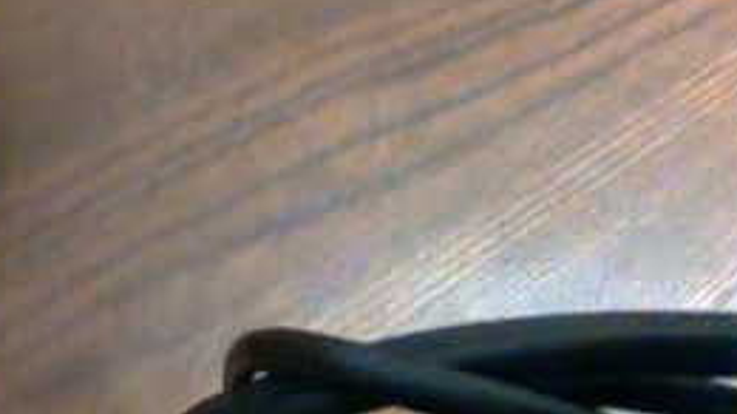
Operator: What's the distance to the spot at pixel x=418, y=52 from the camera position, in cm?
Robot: 22.6
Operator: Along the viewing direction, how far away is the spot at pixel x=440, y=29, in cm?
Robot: 23.2
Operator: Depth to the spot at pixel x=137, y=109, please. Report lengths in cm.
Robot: 17.8
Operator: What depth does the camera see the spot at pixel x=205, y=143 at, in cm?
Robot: 18.6
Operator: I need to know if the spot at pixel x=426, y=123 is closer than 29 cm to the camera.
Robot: Yes.
